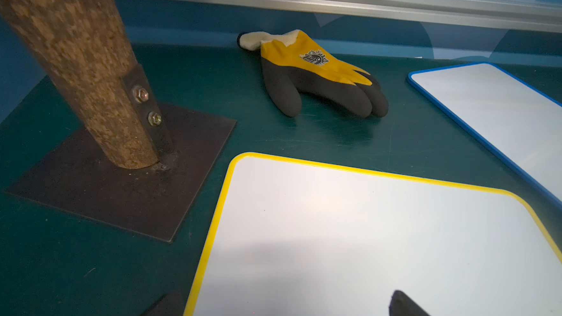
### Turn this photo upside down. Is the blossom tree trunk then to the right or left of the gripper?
Right.

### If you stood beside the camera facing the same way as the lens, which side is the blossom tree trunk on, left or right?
Left.

